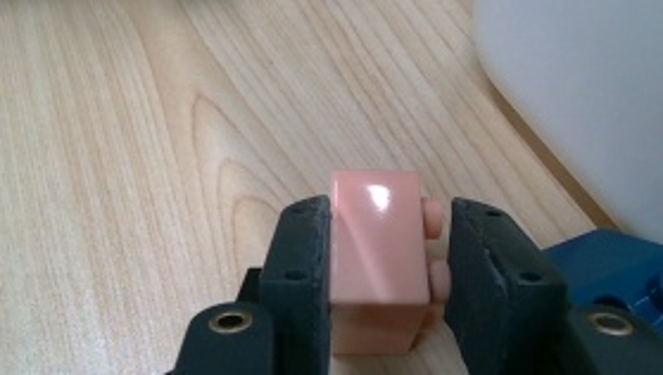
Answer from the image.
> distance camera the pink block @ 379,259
9.5 cm
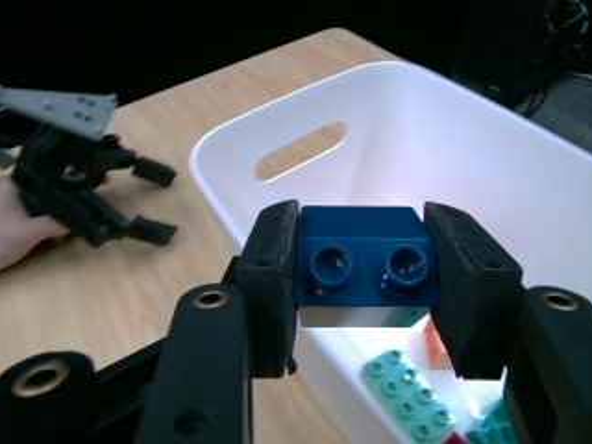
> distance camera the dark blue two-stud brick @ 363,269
9.4 cm
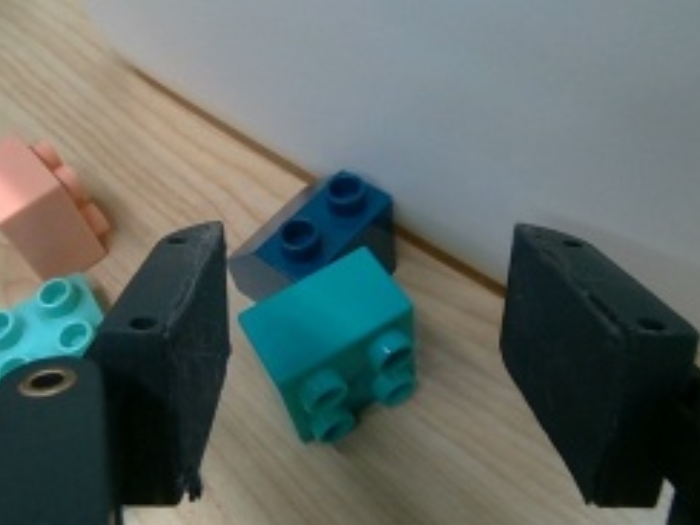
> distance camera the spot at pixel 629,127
9.3 cm
